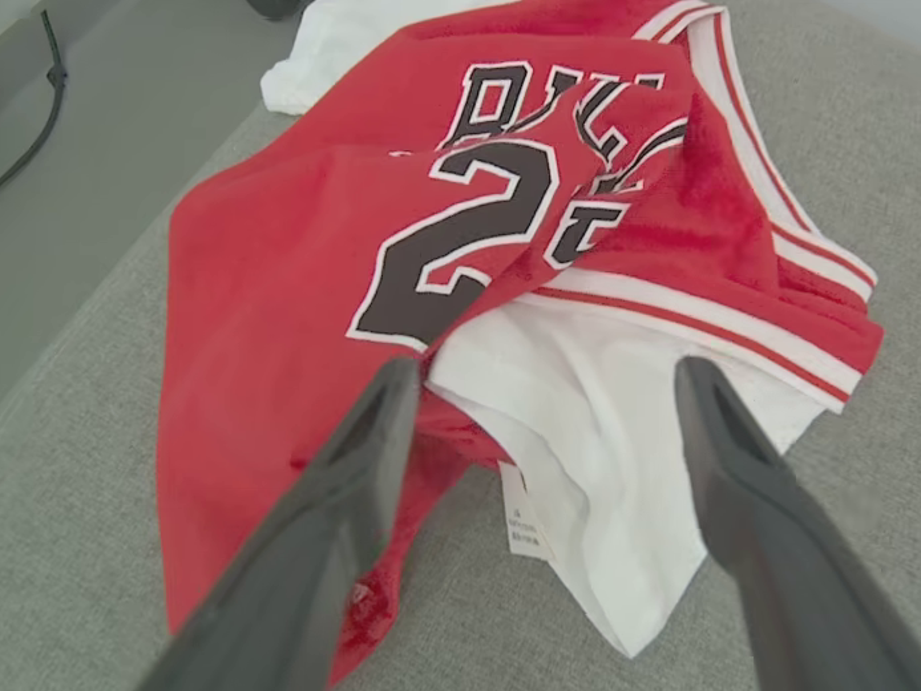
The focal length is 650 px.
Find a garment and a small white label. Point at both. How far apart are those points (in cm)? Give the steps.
Garment: at (520, 218), depth ≈ 19.1 cm
Small white label: at (525, 537), depth ≈ 20.0 cm
Offset in the image plane ≈ 9.7 cm
Depth offset = 20.0 - 19.1 = 0.9 cm
Distance = √(offset in the image plane² + depth offset²) = √(9.7² + 0.9²) = 9.7 cm
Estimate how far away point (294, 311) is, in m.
0.188
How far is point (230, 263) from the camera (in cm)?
21.1
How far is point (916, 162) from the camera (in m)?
0.289
